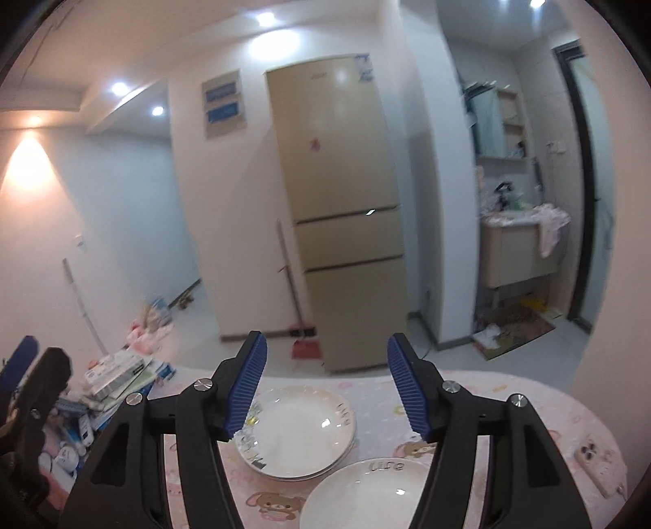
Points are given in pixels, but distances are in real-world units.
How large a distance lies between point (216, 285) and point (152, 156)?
7.660 feet

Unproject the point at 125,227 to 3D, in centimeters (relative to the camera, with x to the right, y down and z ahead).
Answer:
(-223.6, -49.8, 211.9)

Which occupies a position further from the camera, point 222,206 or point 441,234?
point 222,206

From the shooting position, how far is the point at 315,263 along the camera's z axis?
4.037 ft

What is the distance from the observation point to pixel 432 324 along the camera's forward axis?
156.8cm

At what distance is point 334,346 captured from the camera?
1.39 metres

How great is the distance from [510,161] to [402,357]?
211.1 centimetres

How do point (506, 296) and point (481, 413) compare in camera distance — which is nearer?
point (481, 413)

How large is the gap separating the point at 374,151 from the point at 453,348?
51.72 inches

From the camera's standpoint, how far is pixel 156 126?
2218 mm

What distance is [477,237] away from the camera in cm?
122.0

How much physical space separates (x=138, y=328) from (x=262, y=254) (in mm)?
1692

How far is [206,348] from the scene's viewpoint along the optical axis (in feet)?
6.30

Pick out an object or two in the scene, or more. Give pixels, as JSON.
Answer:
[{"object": "phone", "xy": [598, 462]}, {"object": "white bowl", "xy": [366, 494]}]

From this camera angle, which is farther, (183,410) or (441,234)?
(441,234)

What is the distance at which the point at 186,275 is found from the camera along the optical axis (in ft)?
10.84

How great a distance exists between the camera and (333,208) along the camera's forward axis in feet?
3.74

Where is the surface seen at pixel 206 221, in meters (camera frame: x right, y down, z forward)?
(-0.867, -0.371, 1.673)
